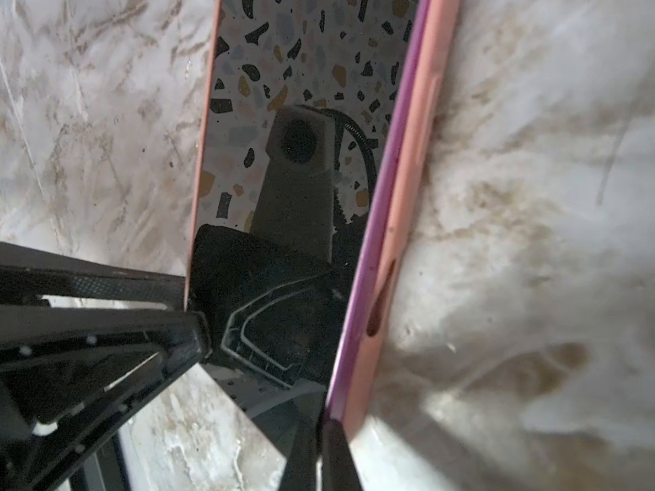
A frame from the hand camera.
Question: gripper to the phone at (354,42) move?? left right up down fwd back
Use m.
Answer: 0.010 meters right, 0.085 meters up and 0.042 meters forward in the hand's frame.

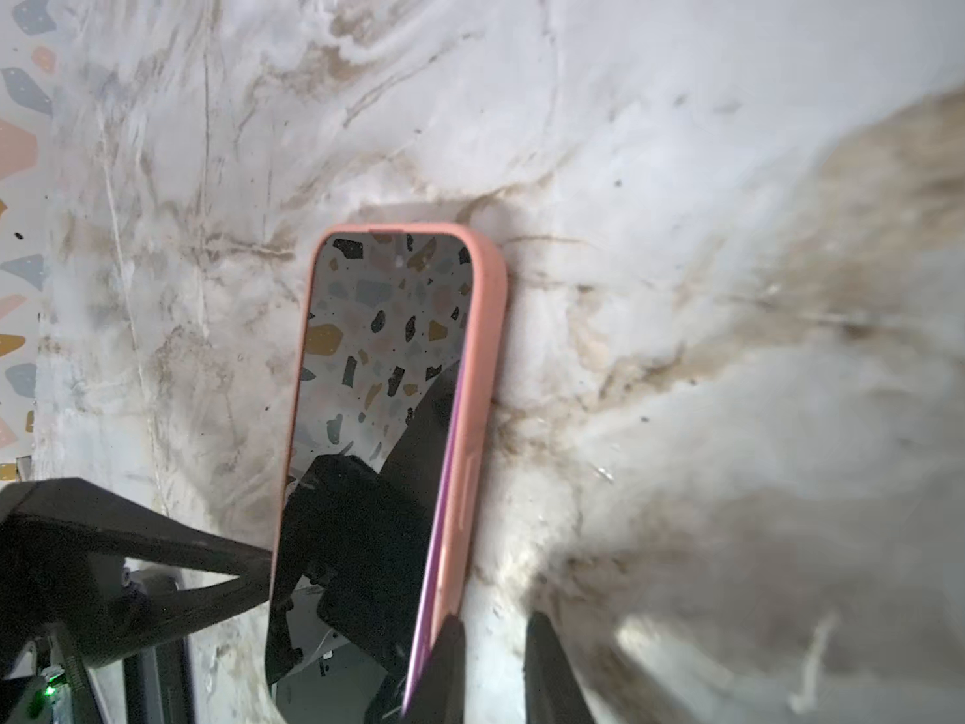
Question: gripper to the phone case at (463,451) move?? left right up down fwd back
Use m.
Answer: 0.006 meters left, 0.031 meters up and 0.021 meters forward in the hand's frame.

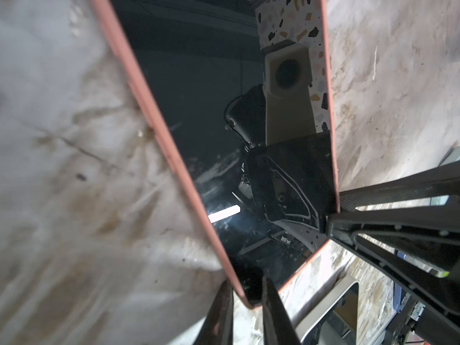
Question: gripper to the phone at (226,65) move?? left right up down fwd back
Use m.
Answer: 0.006 meters left, 0.091 meters up and 0.020 meters forward in the hand's frame.

